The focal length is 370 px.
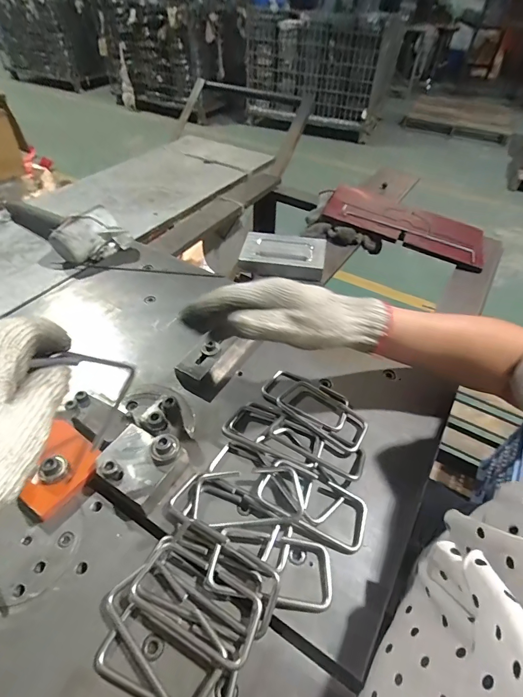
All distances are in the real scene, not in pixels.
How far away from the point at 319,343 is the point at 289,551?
7.62 inches

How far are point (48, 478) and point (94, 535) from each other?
0.240ft

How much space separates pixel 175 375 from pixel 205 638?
0.27 m

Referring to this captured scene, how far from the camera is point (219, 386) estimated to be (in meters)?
0.47

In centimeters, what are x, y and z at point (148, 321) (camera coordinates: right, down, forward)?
(-16.9, -4.0, 55.5)

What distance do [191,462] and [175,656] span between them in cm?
15.9

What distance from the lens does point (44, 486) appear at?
1.188 ft

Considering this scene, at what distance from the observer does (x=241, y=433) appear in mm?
421

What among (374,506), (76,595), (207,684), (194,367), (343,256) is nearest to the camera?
(207,684)

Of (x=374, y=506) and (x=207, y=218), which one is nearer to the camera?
(x=374, y=506)

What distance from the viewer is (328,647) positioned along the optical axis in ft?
0.96

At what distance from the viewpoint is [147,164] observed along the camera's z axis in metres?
1.01

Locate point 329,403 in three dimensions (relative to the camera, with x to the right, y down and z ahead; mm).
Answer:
(82, 67, 450)

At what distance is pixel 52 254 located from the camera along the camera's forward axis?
0.66 meters

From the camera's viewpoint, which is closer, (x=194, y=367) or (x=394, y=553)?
(x=394, y=553)

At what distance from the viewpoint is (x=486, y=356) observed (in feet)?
1.28

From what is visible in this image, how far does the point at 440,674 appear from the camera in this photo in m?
0.23

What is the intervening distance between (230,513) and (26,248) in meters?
0.63

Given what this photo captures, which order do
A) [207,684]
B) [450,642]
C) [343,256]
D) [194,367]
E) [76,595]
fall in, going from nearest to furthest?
[450,642] → [207,684] → [76,595] → [194,367] → [343,256]

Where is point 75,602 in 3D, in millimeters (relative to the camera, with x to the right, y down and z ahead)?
(-156, 213, 311)

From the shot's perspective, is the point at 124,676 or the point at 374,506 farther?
the point at 374,506

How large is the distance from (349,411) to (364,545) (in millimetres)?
142

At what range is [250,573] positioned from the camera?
1.061 ft
